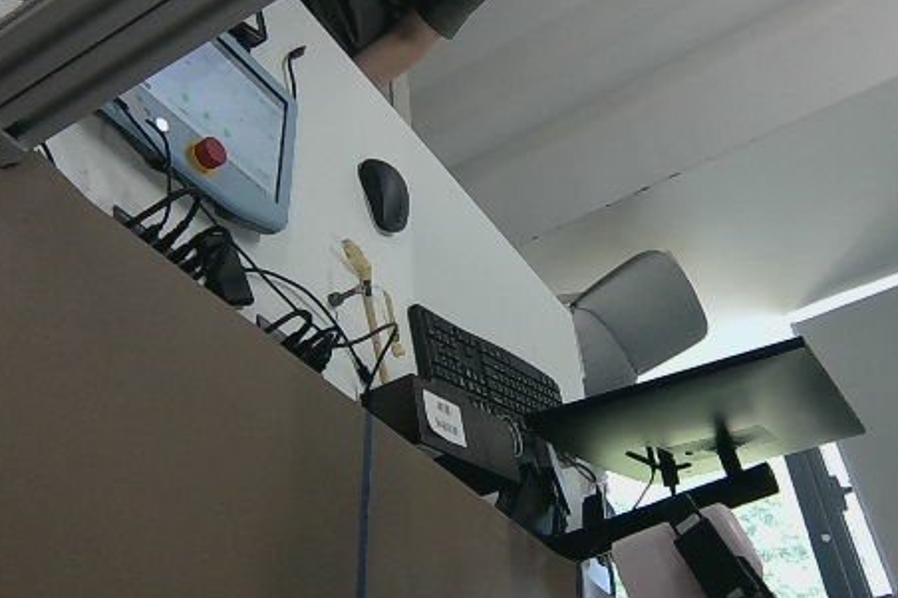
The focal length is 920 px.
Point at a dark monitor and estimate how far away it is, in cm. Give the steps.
Location: (775, 398)
Endpoints: (580, 456), (832, 384)
Size in the image = √((832 - 580)² + (456 - 384)²) = 262 px
Actual size ≈ 31.2 cm
Distance = focal length · actual size / size in the image = 920 · 31.2 / 262 = 109.6 cm
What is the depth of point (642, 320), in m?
2.43
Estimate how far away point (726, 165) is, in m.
2.33
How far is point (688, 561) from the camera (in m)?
0.55
